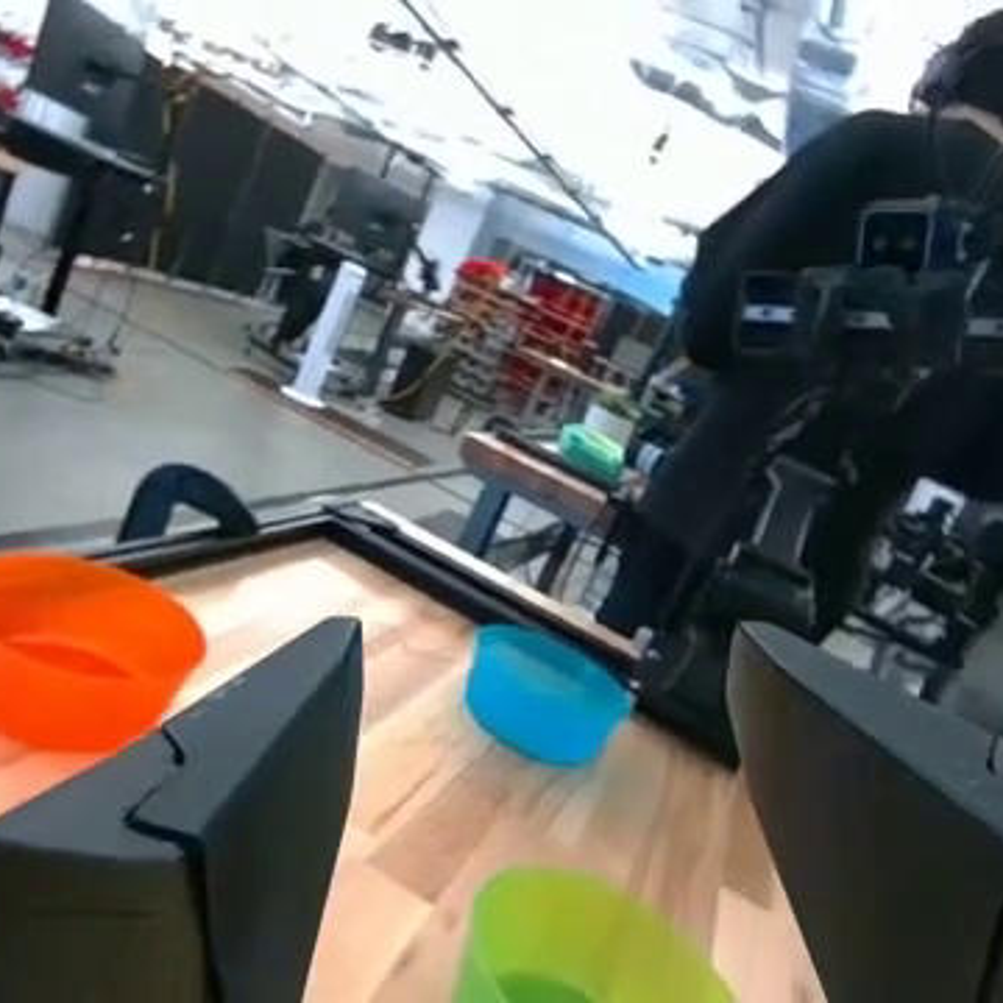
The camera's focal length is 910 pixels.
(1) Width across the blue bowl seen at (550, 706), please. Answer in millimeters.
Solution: around 106 millimeters
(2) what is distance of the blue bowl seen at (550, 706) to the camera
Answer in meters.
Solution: around 0.612 meters
